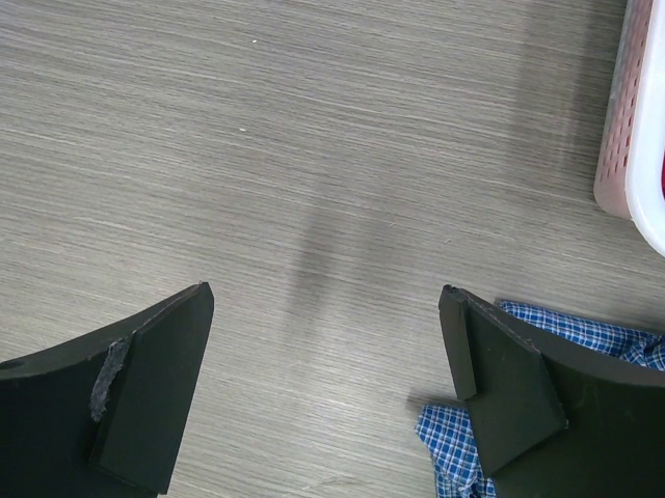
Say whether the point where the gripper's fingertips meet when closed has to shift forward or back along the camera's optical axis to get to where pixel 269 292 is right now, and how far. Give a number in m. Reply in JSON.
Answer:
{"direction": "forward", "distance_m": 0.137}

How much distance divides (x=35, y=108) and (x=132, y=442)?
0.310 metres

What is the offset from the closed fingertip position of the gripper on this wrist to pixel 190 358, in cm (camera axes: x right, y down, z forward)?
(-4.2, 1.7, -2.2)

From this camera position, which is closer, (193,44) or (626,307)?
(626,307)

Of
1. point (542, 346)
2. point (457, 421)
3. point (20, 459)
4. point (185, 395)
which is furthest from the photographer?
point (457, 421)

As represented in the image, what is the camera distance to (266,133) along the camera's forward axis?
0.288 metres

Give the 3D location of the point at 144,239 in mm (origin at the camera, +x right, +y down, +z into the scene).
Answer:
(-137, -7, 293)

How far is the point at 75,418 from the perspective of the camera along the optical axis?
0.072 m

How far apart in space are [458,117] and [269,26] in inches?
5.87

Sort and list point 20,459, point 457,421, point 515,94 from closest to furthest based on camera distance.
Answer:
1. point 20,459
2. point 457,421
3. point 515,94

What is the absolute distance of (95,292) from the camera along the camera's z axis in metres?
0.295

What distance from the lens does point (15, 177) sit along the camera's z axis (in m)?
0.300

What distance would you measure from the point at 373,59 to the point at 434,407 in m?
0.240

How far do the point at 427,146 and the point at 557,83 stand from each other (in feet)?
0.320

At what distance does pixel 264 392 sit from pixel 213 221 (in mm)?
126

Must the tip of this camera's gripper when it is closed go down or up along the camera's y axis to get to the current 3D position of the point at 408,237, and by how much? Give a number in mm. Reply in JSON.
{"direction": "up", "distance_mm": 26}

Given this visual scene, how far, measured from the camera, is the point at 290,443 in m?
0.284

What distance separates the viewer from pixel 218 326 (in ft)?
0.945

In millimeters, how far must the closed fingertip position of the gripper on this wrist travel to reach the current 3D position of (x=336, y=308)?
136

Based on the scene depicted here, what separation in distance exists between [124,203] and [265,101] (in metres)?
0.127

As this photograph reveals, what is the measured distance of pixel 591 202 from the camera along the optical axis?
272 millimetres

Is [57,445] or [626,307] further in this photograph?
[626,307]

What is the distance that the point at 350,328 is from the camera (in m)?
0.282

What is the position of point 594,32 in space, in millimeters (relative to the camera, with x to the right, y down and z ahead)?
(177, -147, 273)

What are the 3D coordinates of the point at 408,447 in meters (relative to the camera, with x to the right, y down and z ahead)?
(0.051, 0.137, 0.278)

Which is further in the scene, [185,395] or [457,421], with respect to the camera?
[457,421]

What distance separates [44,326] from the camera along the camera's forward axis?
29.7 cm
